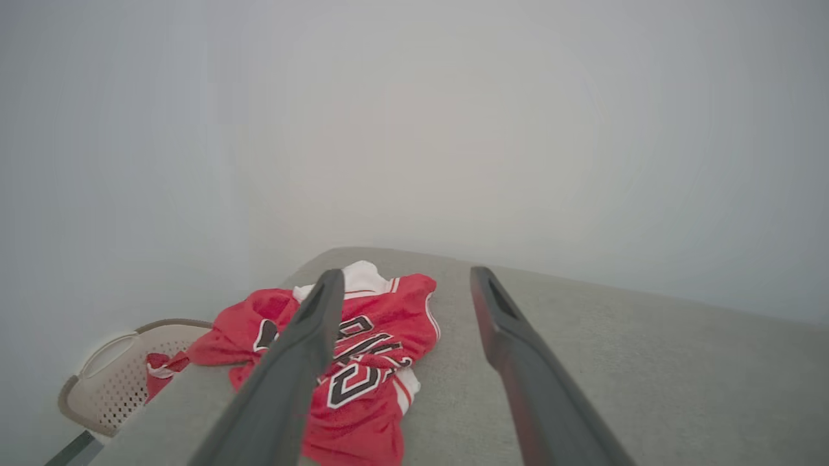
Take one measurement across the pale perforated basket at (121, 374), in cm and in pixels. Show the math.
Real span ≈ 23.0 cm
Endpoints: (77, 422), (174, 319)
Apparent span = √((174 - 77)² + (422 - 319)²) = 141 px
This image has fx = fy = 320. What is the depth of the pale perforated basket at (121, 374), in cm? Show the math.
Depth = focal length × real span / apparent span = 320 × 23.0 / 141 = 52.2 cm
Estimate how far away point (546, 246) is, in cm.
64.9
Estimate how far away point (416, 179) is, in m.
0.66
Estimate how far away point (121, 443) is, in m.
0.23
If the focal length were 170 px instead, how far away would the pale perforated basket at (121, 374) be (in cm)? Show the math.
Depth = focal length × real span / apparent span = 170 × 23.0 / 141 = 27.7 cm
